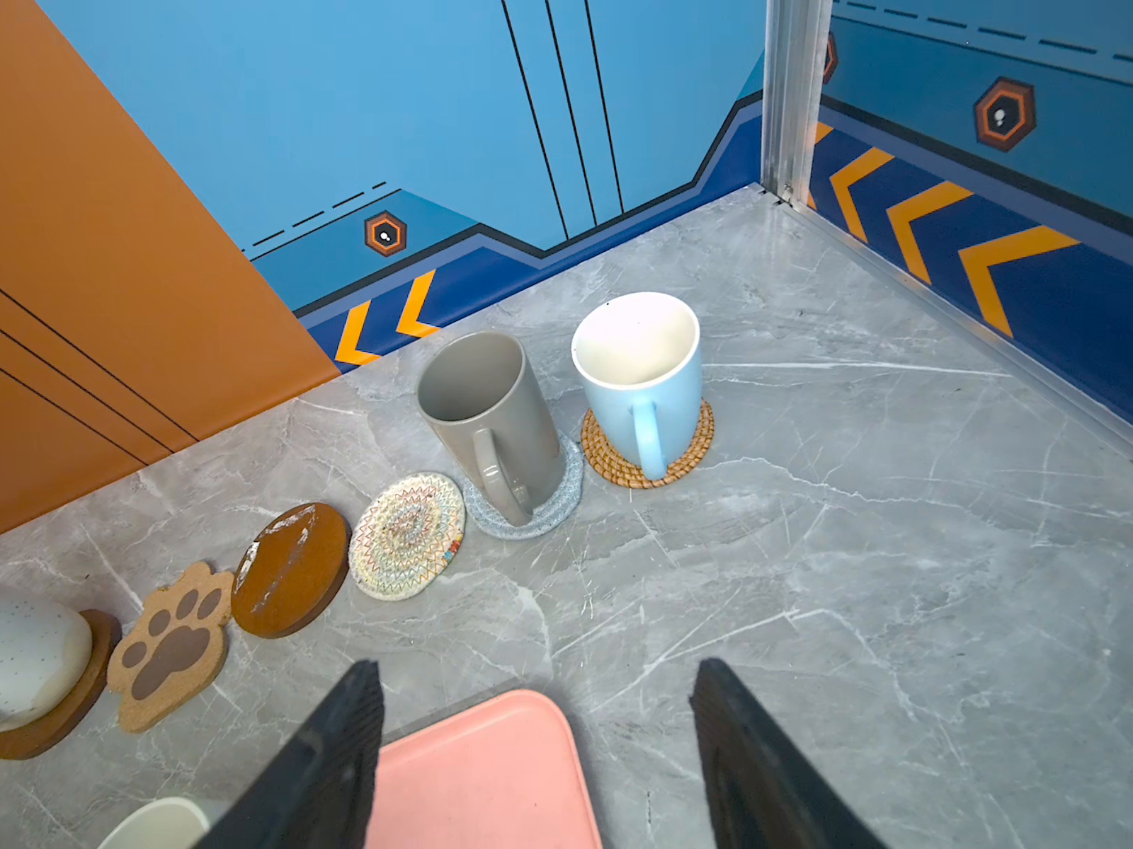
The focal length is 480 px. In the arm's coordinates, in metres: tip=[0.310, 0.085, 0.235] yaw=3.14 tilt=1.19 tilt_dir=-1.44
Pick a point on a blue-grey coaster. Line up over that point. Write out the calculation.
Blue-grey coaster: at (559, 505)
Spot straight below the gripper: (668, 780)
Offset right in the image ~ -0.055 m
Offset up in the image ~ 0.166 m
Image right, in the arm's axes = (cos(yaw), sin(yaw)) = (cos(3.14), sin(3.14)) = (-1.000, 0.002)
Image up, in the arm's axes = (-sin(yaw), cos(yaw)) = (-0.002, -1.000)
Move = offset right * image right + offset up * image up = -0.055 * (-1.000, 0.002) + 0.166 * (-0.002, -1.000) = (0.055, -0.166) m
New position = tip + move = (0.310, 0.085) + (0.055, -0.166) = (0.365, -0.081) m
Distance to move = sqrt(0.055**2 + (-0.166)**2) = 0.175 m
Lined up already (within 0.02 m)? 0.175 >= 0.02, so no
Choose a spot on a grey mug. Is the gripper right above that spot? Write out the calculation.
Grey mug: at (502, 452)
Spot straight below the gripper: (668, 780)
Offset right in the image ~ -0.072 m
Offset up in the image ~ 0.164 m
Image right, in the arm's axes = (cos(yaw), sin(yaw)) = (cos(3.14), sin(3.14)) = (-1.000, 0.002)
Image up, in the arm's axes = (-sin(yaw), cos(yaw)) = (-0.002, -1.000)
Move = offset right * image right + offset up * image up = -0.072 * (-1.000, 0.002) + 0.164 * (-0.002, -1.000) = (0.072, -0.164) m
New position = tip + move = (0.310, 0.085) + (0.072, -0.164) = (0.382, -0.079) m
Distance to move = sqrt(0.072**2 + (-0.164)**2) = 0.179 m
Lined up (within 0.02 m)? 0.179 >= 0.02, so no
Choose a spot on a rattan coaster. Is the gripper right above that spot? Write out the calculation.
Rattan coaster: at (615, 470)
Spot straight below the gripper: (668, 780)
Offset right in the image ~ -0.008 m
Offset up in the image ~ 0.188 m
Image right, in the arm's axes = (cos(yaw), sin(yaw)) = (cos(3.14), sin(3.14)) = (-1.000, 0.002)
Image up, in the arm's axes = (-sin(yaw), cos(yaw)) = (-0.002, -1.000)
Move = offset right * image right + offset up * image up = -0.008 * (-1.000, 0.002) + 0.188 * (-0.002, -1.000) = (0.008, -0.188) m
New position = tip + move = (0.310, 0.085) + (0.008, -0.188) = (0.318, -0.103) m
Distance to move = sqrt(0.008**2 + (-0.188)**2) = 0.188 m
Lined up (within 0.02 m)? 0.188 >= 0.02, so no
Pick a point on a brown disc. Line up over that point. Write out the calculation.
Brown disc: at (294, 564)
Spot straight below the gripper: (668, 780)
Offset right in the image ~ -0.289 m
Offset up in the image ~ 0.150 m
Image right, in the arm's axes = (cos(yaw), sin(yaw)) = (cos(3.14), sin(3.14)) = (-1.000, 0.002)
Image up, in the arm's axes = (-sin(yaw), cos(yaw)) = (-0.002, -1.000)
Move = offset right * image right + offset up * image up = -0.289 * (-1.000, 0.002) + 0.150 * (-0.002, -1.000) = (0.289, -0.151) m
New position = tip + move = (0.310, 0.085) + (0.289, -0.151) = (0.599, -0.066) m
Distance to move = sqrt(0.289**2 + (-0.151)**2) = 0.326 m
Lined up already (within 0.02 m)? 0.326 >= 0.02, so no
